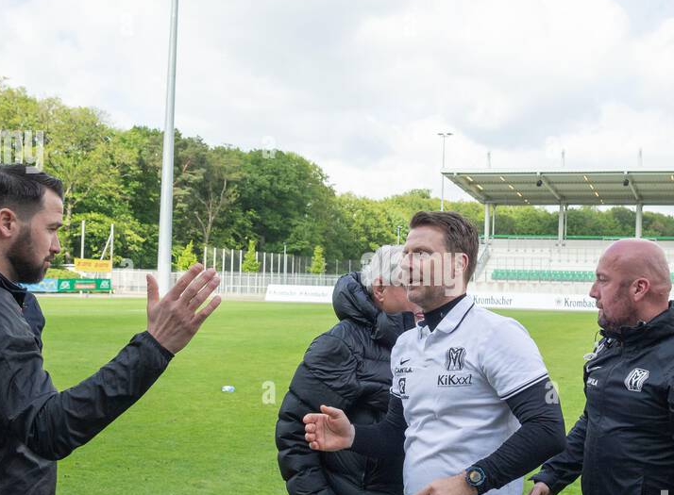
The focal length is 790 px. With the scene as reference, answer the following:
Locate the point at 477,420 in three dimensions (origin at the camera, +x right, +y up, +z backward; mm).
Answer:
(538, -664, -2953)

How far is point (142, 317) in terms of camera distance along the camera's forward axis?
32.1 metres

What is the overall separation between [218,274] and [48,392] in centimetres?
65

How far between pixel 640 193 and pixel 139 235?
4702 centimetres

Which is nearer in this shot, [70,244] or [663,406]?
[663,406]

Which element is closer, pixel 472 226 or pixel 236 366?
pixel 472 226

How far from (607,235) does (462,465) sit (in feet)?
251

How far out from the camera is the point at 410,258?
3146mm

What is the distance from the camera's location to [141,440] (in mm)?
9862

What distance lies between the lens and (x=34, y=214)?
2.87 meters

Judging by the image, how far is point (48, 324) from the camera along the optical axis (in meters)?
25.8

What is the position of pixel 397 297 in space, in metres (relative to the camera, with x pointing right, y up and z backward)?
(0.28, -0.23, -3.52)

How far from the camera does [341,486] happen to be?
3.47 m

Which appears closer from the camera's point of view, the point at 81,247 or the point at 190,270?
the point at 190,270

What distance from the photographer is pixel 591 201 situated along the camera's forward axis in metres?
67.6

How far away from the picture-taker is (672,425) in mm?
2867

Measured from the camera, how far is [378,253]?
363cm

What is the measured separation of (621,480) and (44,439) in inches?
82.9

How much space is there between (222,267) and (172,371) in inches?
2249

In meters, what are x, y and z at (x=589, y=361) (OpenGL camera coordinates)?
(1.13, -0.51, -3.42)

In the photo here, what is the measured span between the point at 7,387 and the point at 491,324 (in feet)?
5.51

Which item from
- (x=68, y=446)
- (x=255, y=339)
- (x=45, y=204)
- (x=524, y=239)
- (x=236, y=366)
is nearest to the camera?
(x=68, y=446)

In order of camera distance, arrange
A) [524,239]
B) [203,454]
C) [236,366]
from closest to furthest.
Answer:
[203,454]
[236,366]
[524,239]
